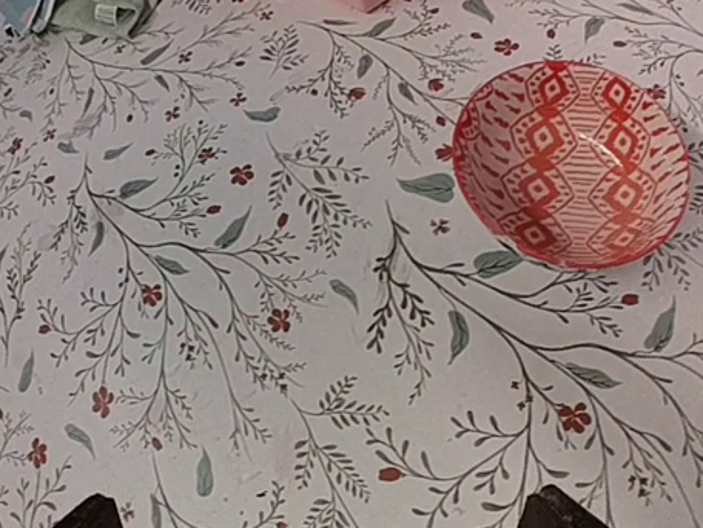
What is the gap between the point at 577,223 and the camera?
0.262 metres

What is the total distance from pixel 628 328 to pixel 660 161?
0.085m

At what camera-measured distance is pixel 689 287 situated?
24.3 cm

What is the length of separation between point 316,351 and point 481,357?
85mm

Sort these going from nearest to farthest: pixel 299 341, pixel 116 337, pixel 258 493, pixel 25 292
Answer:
pixel 258 493
pixel 299 341
pixel 116 337
pixel 25 292

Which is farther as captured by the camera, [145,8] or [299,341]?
[145,8]

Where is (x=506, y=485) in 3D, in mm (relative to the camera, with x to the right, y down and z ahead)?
(74, 104, 227)

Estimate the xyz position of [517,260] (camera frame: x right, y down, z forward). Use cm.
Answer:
(8.8, -0.2, 27.1)

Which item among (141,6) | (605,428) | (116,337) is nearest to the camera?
(605,428)

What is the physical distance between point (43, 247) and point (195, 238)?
134mm

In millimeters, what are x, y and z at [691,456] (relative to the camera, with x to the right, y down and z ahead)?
(169, 94, 211)

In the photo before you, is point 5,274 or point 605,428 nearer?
point 605,428

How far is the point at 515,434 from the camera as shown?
0.775 feet

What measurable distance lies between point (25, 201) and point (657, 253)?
0.451m

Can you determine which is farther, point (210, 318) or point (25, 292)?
point (25, 292)

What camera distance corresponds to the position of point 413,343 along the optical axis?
0.265 meters

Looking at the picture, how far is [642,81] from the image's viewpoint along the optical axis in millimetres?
299

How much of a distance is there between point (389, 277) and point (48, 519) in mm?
256

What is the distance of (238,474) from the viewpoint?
254 millimetres

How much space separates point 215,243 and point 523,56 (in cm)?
23.8

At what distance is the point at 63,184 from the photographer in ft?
1.207

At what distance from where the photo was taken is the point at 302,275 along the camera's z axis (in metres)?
0.293

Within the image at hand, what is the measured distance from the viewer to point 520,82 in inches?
10.09
